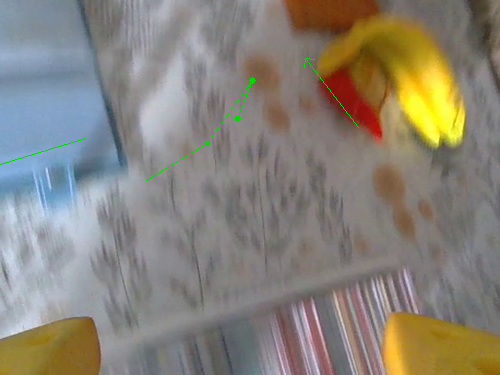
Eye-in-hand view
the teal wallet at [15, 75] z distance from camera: 272 mm
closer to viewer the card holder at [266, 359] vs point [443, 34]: The card holder at [266, 359]
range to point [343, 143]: 419 mm
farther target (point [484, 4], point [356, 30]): Point [484, 4]
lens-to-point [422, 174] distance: 467 mm
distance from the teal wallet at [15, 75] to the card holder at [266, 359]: 243 mm
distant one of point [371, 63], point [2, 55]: Point [371, 63]
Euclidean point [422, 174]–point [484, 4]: 330 mm
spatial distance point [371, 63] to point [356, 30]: 38 mm
